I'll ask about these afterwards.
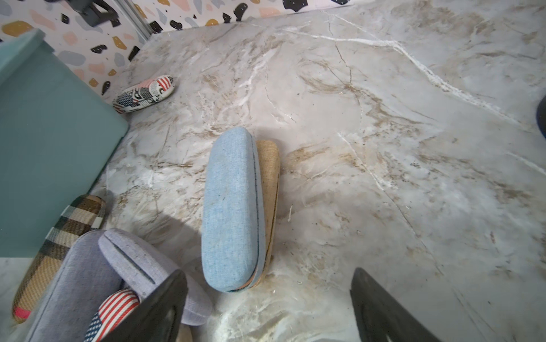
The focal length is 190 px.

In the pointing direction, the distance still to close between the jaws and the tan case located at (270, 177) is 13cm.
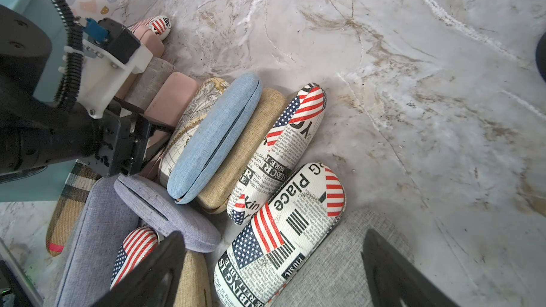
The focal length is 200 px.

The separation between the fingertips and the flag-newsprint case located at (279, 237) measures 11cm.
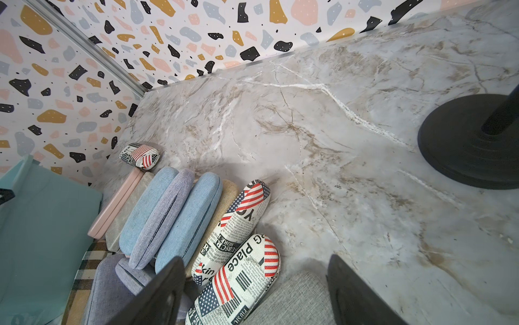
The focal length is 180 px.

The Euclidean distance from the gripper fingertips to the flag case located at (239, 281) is 17cm.
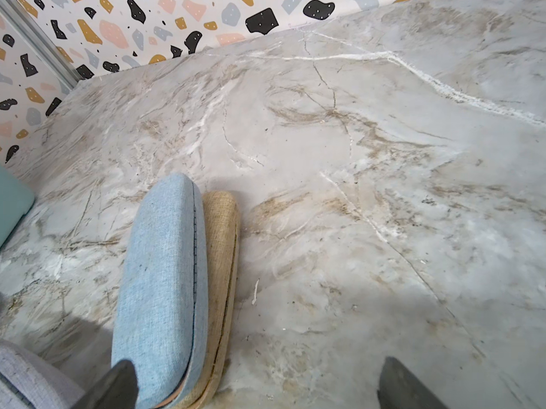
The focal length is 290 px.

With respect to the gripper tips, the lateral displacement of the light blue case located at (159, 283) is 6cm left.
